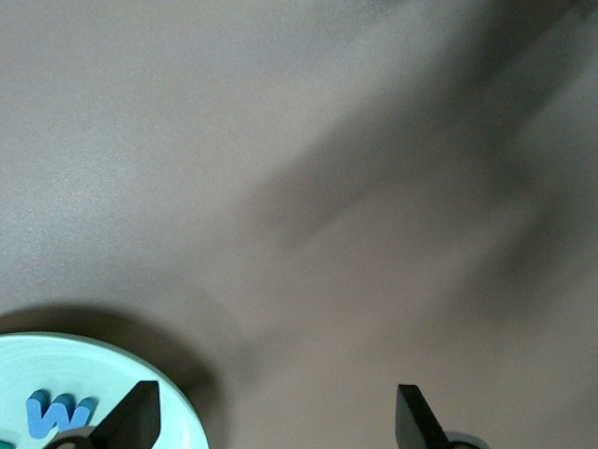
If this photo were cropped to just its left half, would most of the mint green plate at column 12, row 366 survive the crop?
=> yes
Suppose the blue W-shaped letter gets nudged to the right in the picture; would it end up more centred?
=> yes
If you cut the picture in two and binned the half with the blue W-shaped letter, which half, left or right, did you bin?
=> left
